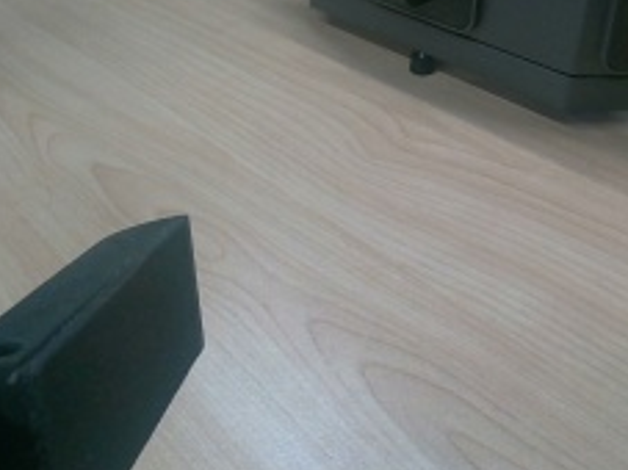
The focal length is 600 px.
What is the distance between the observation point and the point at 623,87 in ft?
1.061

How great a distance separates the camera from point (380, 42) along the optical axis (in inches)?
17.91

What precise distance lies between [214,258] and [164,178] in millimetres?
75

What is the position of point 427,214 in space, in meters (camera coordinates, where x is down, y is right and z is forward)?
(-0.011, 0.059, 0.307)

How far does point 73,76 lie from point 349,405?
1.100ft

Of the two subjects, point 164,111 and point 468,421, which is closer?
point 468,421

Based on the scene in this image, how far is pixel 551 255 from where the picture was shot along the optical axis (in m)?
0.275

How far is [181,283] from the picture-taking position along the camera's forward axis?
9.5cm

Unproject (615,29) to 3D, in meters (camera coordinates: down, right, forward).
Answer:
(-0.112, 0.162, 0.297)

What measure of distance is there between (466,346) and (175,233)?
0.587ft

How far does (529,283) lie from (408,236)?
0.064 metres

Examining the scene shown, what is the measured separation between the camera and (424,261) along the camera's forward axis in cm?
28.3

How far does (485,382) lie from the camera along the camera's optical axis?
231mm

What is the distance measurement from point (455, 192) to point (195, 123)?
17.3 cm

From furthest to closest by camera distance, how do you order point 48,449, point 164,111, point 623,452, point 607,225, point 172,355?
point 164,111, point 607,225, point 623,452, point 172,355, point 48,449

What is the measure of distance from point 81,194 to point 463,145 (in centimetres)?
21.4

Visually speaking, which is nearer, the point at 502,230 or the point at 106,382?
the point at 106,382

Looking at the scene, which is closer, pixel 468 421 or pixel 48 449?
pixel 48 449

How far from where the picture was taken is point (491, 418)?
8.67 inches

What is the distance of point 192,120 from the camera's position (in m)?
0.396

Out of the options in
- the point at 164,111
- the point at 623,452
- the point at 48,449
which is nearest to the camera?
the point at 48,449

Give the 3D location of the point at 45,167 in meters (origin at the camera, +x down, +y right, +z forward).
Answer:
(-0.040, -0.150, 0.373)

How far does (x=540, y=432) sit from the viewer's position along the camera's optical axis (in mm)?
213
